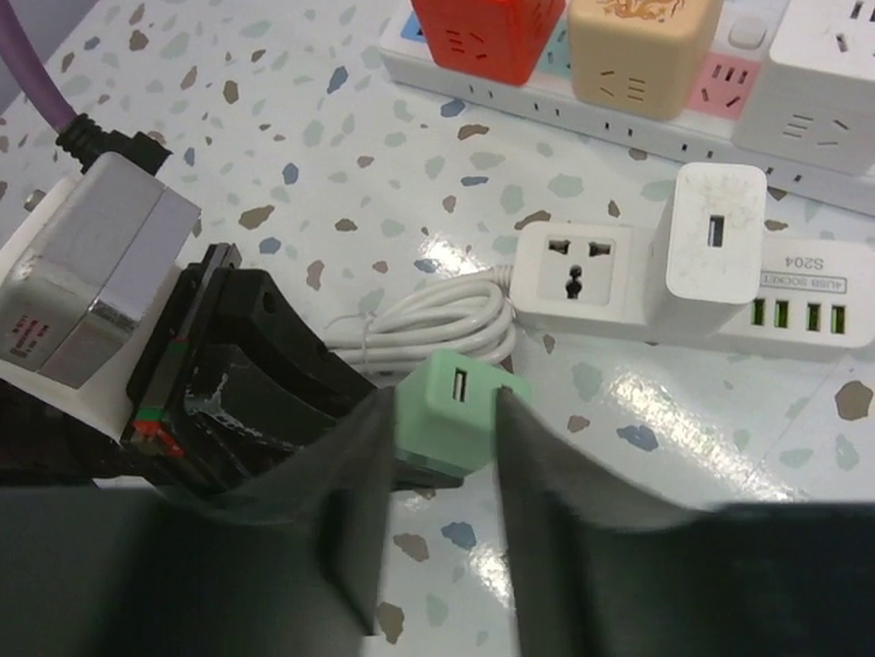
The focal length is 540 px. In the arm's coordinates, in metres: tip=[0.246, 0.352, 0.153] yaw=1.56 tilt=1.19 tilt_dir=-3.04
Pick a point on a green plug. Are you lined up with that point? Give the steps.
Green plug: pixel (445, 403)
Spot straight below the gripper: (464, 414)
Offset right in the image ≈ -0.005 m
Offset up in the image ≈ 0.004 m
Image right, in the arm's axes = (cos(yaw), sin(yaw)) = (cos(1.56), sin(1.56)) = (0.011, 1.000)
Image up, in the arm's axes = (-sin(yaw), cos(yaw)) = (-1.000, 0.011)
Move = offset right * image right + offset up * image up = -0.005 * (0.011, 1.000) + 0.004 * (-1.000, 0.011) = (-0.004, -0.005) m
Target = tip + move = (0.246, 0.352) + (-0.004, -0.005) = (0.242, 0.347) m
Length of the move = sqrt((-0.004)^2 + (-0.005)^2) = 0.006 m
Lined up (within 0.02 m)? 0.006 < 0.02, so yes
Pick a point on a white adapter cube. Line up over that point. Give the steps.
White adapter cube: pixel (810, 110)
Spot straight below the gripper: (464, 414)
Offset right in the image ≈ 0.134 m
Offset up in the image ≈ 0.123 m
Image right, in the arm's axes = (cos(yaw), sin(yaw)) = (cos(1.56), sin(1.56)) = (0.011, 1.000)
Image up, in the arm's axes = (-sin(yaw), cos(yaw)) = (-1.000, 0.011)
Move = offset right * image right + offset up * image up = 0.134 * (0.011, 1.000) + 0.123 * (-1.000, 0.011) = (-0.122, 0.135) m
Target = tip + move = (0.246, 0.352) + (-0.122, 0.135) = (0.124, 0.487) m
Length of the move = sqrt((-0.122)^2 + 0.135^2) = 0.182 m
Lined up to begin with (within 0.02 m)? 0.182 >= 0.02, so no
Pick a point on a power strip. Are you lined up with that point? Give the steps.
Power strip: pixel (697, 136)
Spot straight below the gripper: (464, 414)
Offset right in the image ≈ 0.100 m
Offset up in the image ≈ 0.145 m
Image right, in the arm's axes = (cos(yaw), sin(yaw)) = (cos(1.56), sin(1.56)) = (0.011, 1.000)
Image up, in the arm's axes = (-sin(yaw), cos(yaw)) = (-1.000, 0.011)
Move = offset right * image right + offset up * image up = 0.100 * (0.011, 1.000) + 0.145 * (-1.000, 0.011) = (-0.144, 0.102) m
Target = tip + move = (0.246, 0.352) + (-0.144, 0.102) = (0.102, 0.454) m
Length of the move = sqrt((-0.144)^2 + 0.102^2) = 0.176 m
Lined up (within 0.02 m)? 0.176 >= 0.02, so no
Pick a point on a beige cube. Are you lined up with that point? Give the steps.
Beige cube: pixel (639, 51)
Spot straight below the gripper: (464, 414)
Offset right in the image ≈ 0.071 m
Offset up in the image ≈ 0.158 m
Image right, in the arm's axes = (cos(yaw), sin(yaw)) = (cos(1.56), sin(1.56)) = (0.011, 1.000)
Image up, in the arm's axes = (-sin(yaw), cos(yaw)) = (-1.000, 0.011)
Move = offset right * image right + offset up * image up = 0.071 * (0.011, 1.000) + 0.158 * (-1.000, 0.011) = (-0.157, 0.073) m
Target = tip + move = (0.246, 0.352) + (-0.157, 0.073) = (0.089, 0.425) m
Length of the move = sqrt((-0.157)^2 + 0.073^2) = 0.173 m
Lined up (within 0.02 m)? 0.173 >= 0.02, so no
